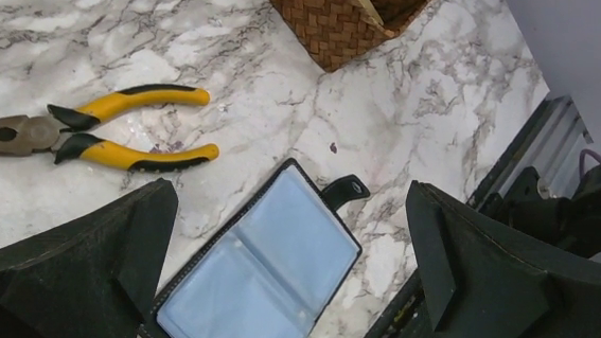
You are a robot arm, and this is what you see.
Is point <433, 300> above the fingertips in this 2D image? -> no
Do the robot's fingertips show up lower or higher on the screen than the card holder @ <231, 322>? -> higher
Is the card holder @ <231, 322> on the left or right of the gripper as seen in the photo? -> left
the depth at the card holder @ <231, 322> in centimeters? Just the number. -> 26.6
